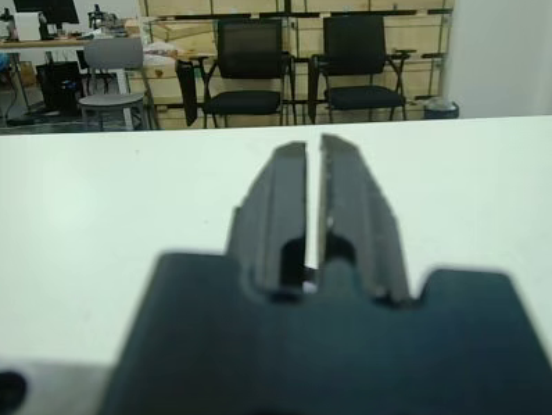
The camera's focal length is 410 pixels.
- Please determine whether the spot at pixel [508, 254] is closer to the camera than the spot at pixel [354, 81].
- Yes
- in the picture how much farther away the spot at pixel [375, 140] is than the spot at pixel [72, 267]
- 23.9 centimeters, approximately.
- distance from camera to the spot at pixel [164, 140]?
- Looks like 66.1 centimeters.
